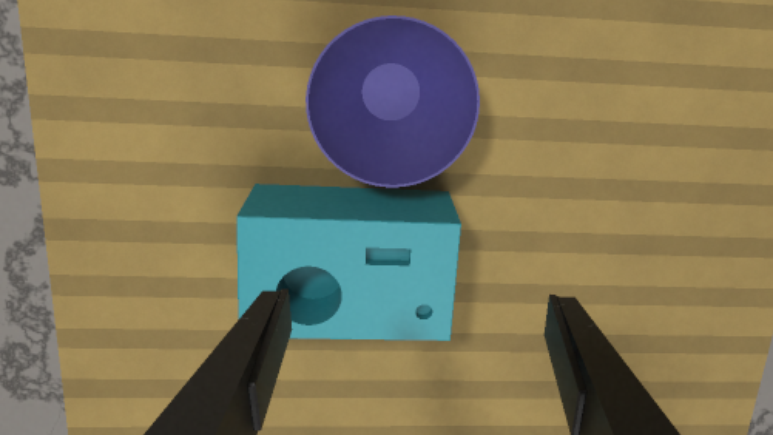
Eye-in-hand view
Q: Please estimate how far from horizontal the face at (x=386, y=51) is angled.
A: Approx. 51 deg
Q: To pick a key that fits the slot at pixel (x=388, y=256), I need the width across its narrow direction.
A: Approx. 0.9 cm
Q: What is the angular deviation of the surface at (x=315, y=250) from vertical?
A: Approx. 90 deg
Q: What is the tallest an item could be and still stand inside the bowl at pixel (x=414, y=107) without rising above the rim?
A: Approx. 3.6 cm
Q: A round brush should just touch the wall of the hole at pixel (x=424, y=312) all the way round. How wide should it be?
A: Approx. 0.9 cm
